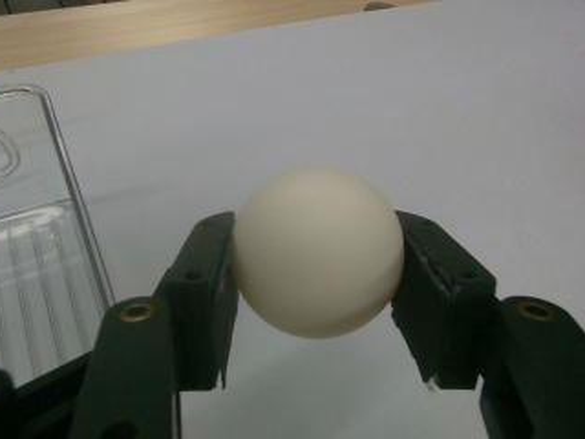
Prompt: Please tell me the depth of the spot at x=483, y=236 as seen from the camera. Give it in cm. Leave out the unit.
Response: 25.1

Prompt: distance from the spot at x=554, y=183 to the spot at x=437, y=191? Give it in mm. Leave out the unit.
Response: 96

